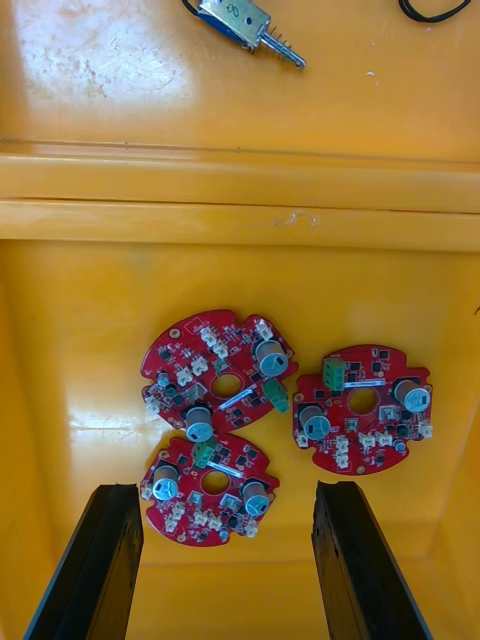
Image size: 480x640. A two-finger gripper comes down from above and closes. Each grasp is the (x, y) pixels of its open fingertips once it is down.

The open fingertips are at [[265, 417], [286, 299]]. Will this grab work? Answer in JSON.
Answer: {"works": true}

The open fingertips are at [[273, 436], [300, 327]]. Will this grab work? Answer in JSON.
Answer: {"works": true}

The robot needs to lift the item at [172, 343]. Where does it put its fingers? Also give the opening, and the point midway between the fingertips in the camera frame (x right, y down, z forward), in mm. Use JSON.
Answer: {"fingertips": [[272, 441], [313, 339]], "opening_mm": 77, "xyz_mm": [38, 52, 247]}

